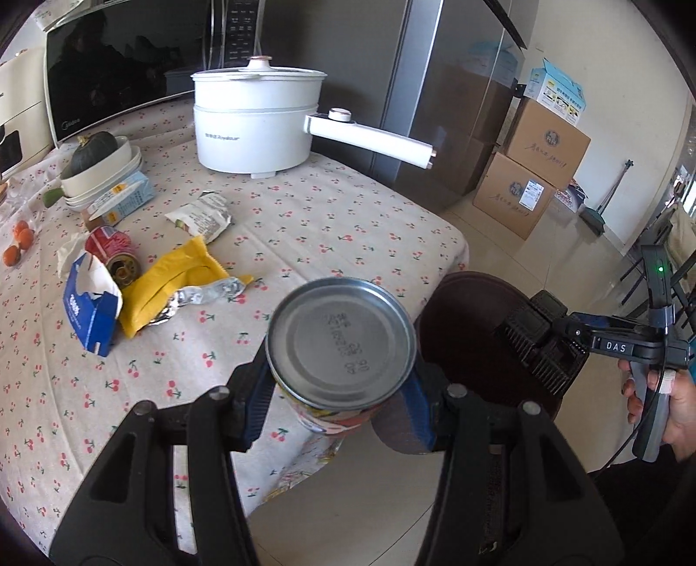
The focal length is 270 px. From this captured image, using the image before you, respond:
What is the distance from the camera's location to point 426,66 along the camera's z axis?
358mm

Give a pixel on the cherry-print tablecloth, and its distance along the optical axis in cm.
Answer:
[305,218], 34.3 cm

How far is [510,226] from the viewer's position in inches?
40.83

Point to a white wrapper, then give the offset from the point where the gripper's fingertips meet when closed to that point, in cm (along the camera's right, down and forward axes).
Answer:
(200,216), offset (-16.4, -10.4, 15.9)

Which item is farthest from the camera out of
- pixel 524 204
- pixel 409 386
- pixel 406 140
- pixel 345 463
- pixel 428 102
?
pixel 524 204

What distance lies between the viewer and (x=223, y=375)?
18.5cm

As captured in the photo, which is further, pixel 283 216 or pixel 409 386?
pixel 283 216

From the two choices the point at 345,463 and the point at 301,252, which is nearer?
the point at 301,252

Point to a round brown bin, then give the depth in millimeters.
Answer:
(469, 331), 421 millimeters

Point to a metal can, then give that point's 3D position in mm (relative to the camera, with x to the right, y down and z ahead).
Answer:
[339,344], at (1, 23, 85)

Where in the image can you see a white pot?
[257,126]

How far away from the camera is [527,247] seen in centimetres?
98.6

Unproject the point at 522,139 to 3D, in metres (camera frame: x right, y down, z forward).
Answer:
(0.768, -0.555, 0.805)

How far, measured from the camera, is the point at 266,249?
291mm

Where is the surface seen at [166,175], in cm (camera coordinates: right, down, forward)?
(-30.1, -17.4, 38.3)

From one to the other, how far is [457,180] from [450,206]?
19.5 cm

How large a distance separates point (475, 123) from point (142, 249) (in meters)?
0.912

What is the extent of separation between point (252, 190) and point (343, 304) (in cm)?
33.6

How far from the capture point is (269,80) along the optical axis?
0.289 metres

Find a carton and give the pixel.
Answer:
(122, 196)

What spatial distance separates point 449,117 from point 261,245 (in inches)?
21.95

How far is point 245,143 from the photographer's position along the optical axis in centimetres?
35.1

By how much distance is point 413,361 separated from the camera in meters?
0.080
